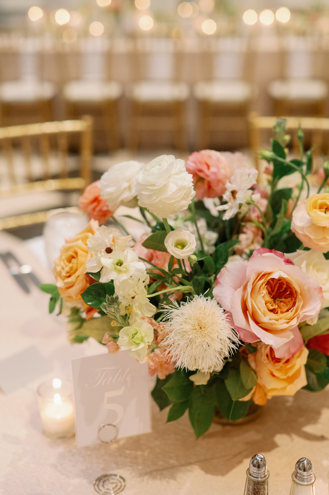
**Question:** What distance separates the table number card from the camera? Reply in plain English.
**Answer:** The table number card is at a depth of 82.4 cm.

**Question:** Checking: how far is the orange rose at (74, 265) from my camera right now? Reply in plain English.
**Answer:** In this image, the depth of the orange rose at (74, 265) is roughly 78.7 cm.

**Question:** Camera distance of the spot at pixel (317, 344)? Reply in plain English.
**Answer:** Seen from the camera, the spot at pixel (317, 344) lies at a depth of 82.3 cm.

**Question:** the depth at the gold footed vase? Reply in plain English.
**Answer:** The image puts the gold footed vase at a depth of 90.9 cm.

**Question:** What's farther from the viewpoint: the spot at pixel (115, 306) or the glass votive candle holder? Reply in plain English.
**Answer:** Comparing the glass votive candle holder and the spot at pixel (115, 306), the more distant object is the glass votive candle holder.

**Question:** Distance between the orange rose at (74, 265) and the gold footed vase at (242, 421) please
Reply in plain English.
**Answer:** Straight-line distance, the orange rose at (74, 265) to the gold footed vase at (242, 421): 31.8 cm.

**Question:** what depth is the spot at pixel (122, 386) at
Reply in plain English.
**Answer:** The camera is separated from the spot at pixel (122, 386) by 82.4 cm.

